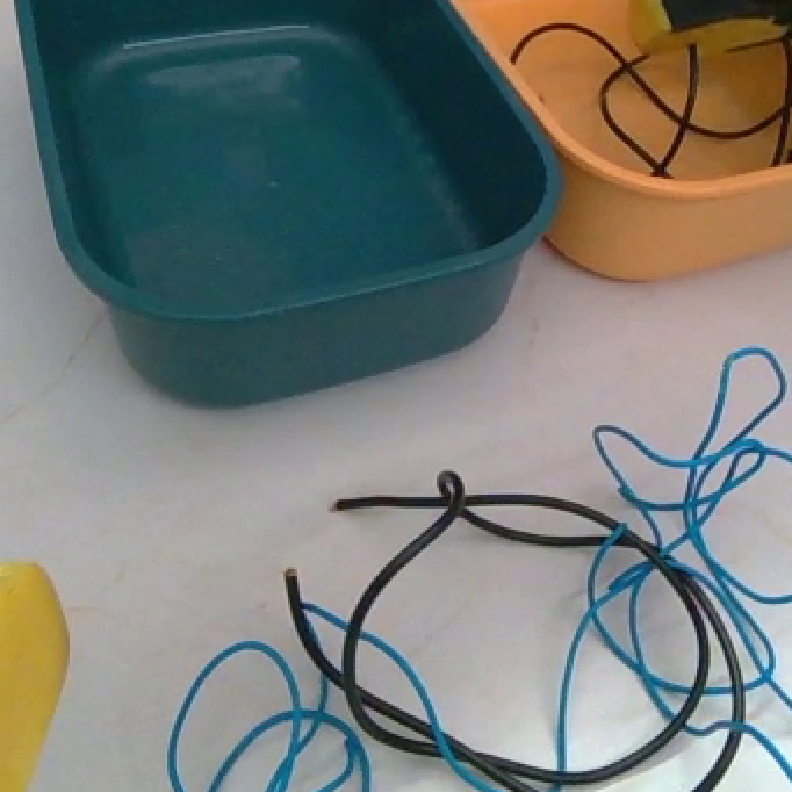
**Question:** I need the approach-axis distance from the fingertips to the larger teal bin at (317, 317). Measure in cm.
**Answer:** Something like 16.7 centimeters.

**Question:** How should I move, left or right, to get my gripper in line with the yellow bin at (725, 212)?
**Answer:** Right, I think.

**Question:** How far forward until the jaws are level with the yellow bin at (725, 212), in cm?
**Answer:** Something like 25.0 centimeters.

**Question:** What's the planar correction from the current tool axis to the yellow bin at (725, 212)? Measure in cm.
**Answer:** Aligning the claw with the yellow bin at (725, 212) in the end effector's frame takes 8.0 centimeters to the right and 5.8 centimeters down.

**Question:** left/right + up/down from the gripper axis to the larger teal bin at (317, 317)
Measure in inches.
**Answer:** You'd move 2.3 inches to the left and 2.3 inches down.

